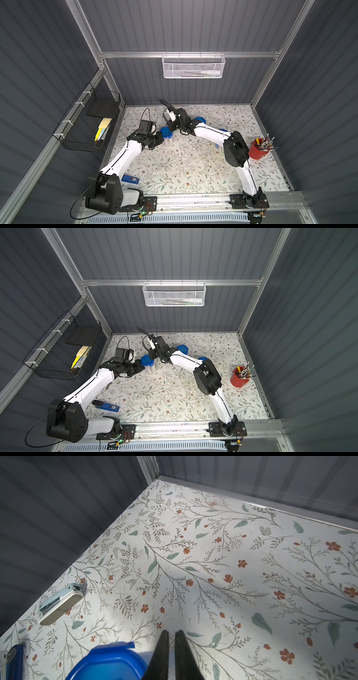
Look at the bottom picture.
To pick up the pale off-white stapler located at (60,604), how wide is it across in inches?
1.9
